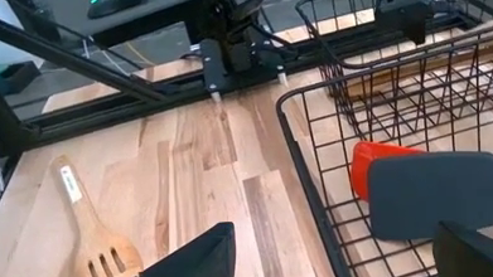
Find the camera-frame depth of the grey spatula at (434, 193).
That's 0.356m.

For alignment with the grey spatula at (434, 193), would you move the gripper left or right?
Right for the grey spatula at (434, 193).

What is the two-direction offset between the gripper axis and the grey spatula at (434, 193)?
You'd move 0.103m right and 0.092m down.

